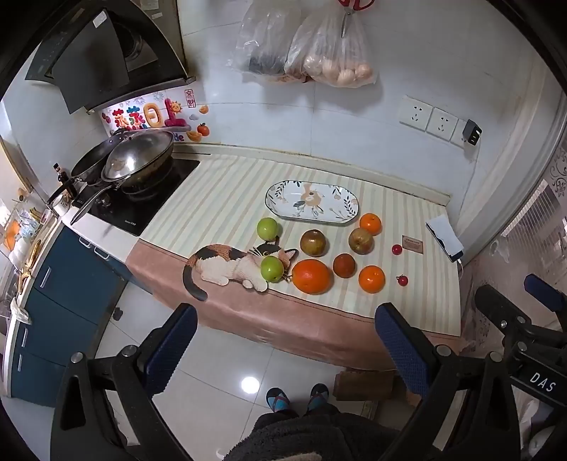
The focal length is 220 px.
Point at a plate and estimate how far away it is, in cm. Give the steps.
Location: (304, 200)
Edge pixels: (265, 196), (358, 207)
Size in the image = √((358 - 265)² + (207 - 196)²) = 94 px
Physical size ≈ 28.2 cm
Distance from the camera = focal length · physical size / size in the image = 220 · 28.2 / 94 = 66.0 cm
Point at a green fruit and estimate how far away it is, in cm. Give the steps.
Location: (270, 268)
Edge pixels: (272, 256), (272, 282)
Size in the image = 282 - 256 = 26 px
Physical size ≈ 6.0 cm
Distance from the camera = focal length · physical size / size in the image = 220 · 6.0 / 26 = 50.8 cm
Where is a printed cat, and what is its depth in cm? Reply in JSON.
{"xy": [217, 263], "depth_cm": 54.4}
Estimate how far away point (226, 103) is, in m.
0.642
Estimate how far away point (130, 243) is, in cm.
58.4
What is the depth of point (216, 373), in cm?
102.0
